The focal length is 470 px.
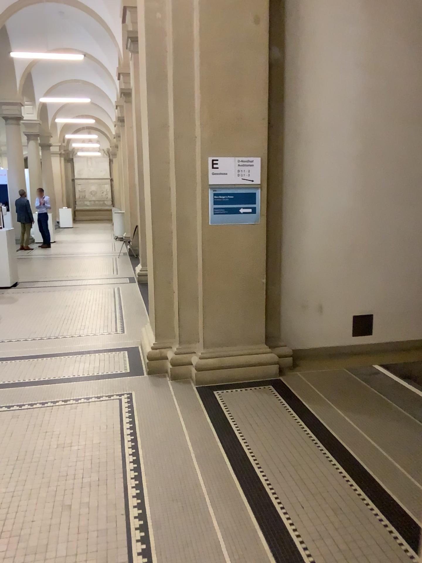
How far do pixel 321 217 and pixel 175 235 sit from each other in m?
1.33

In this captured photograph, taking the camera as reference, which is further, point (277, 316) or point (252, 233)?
point (277, 316)

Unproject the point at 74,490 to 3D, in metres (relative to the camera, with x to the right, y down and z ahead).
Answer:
(-0.72, 1.11, 2.46)

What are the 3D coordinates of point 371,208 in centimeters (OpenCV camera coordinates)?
(147, -65, 430)

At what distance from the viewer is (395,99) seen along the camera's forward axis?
4.17 m

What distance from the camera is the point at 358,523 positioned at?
2195mm

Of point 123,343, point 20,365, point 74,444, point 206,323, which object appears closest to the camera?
point 74,444

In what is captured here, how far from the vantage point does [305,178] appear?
4.12 m

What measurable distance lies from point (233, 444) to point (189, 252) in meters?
1.63

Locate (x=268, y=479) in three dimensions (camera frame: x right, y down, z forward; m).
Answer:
(0.30, 1.08, 2.53)

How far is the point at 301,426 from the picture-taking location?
122 inches

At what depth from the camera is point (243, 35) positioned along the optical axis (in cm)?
351

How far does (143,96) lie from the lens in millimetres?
3840

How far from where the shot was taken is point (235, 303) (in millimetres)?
3863

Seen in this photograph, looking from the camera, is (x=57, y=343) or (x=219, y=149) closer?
(x=219, y=149)

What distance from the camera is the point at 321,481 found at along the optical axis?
2.51 m

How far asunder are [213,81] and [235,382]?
2364mm

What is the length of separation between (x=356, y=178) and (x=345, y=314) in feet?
4.14

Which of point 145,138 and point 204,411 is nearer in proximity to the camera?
point 204,411

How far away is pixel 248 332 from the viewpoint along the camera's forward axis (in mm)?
3930

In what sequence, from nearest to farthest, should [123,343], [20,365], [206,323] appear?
[206,323] < [20,365] < [123,343]

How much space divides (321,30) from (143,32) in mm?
1481

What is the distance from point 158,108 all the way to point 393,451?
3.02 meters
